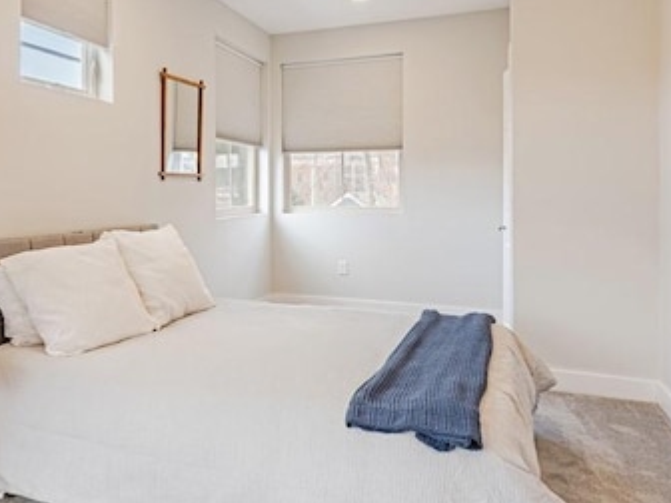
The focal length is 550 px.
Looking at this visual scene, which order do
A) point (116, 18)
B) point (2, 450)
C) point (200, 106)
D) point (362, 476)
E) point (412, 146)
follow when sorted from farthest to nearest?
point (412, 146) > point (200, 106) > point (116, 18) > point (2, 450) > point (362, 476)

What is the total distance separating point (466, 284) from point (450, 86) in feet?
5.70

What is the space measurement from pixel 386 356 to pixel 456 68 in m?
3.24

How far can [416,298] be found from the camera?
199 inches

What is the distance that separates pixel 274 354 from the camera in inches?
88.0

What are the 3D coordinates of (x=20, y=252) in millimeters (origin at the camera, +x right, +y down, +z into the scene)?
(-1420, -6, 2523)

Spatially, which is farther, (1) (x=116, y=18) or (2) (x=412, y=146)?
(2) (x=412, y=146)

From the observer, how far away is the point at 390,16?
466 cm

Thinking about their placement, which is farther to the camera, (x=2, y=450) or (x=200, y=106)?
(x=200, y=106)

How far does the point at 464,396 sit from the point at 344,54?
3.96 meters

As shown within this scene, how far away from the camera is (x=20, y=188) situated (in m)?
2.61

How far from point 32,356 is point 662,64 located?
131 inches

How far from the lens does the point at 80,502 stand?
6.66 ft

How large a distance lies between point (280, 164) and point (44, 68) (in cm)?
267

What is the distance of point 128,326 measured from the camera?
96.6 inches

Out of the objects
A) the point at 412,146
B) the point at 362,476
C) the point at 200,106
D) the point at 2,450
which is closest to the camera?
the point at 362,476

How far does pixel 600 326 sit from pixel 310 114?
124 inches

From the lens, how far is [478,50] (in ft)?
15.0

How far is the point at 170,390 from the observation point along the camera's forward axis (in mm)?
1956

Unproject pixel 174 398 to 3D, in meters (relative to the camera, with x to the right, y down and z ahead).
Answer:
(-0.54, 0.49, 1.93)

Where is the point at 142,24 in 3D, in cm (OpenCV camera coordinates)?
(-122, -144, 337)

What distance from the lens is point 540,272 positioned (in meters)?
3.28

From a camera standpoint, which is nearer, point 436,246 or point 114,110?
point 114,110
